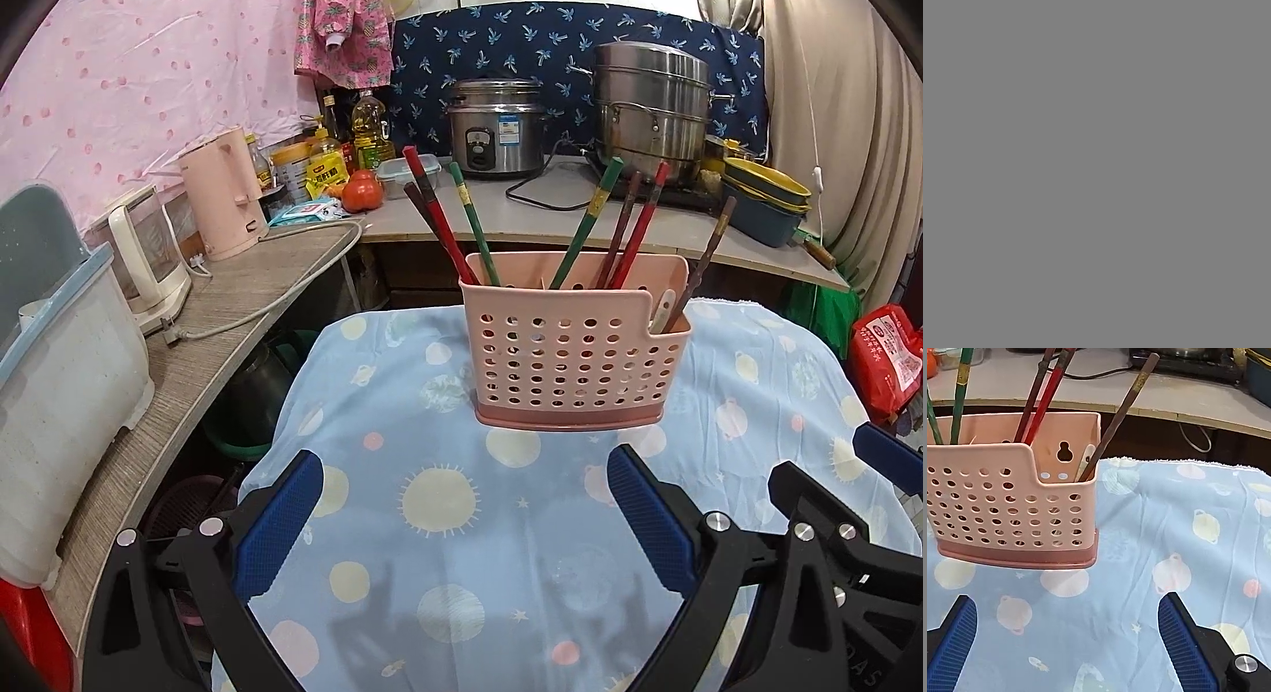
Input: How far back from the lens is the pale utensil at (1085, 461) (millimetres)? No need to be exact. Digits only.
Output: 307
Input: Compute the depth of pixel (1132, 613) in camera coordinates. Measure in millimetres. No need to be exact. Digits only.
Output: 295
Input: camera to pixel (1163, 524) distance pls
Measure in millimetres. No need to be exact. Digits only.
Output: 362
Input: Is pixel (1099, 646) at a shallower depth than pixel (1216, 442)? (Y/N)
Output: Y
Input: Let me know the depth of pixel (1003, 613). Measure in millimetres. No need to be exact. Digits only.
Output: 290
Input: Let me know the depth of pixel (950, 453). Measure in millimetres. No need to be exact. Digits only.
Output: 243
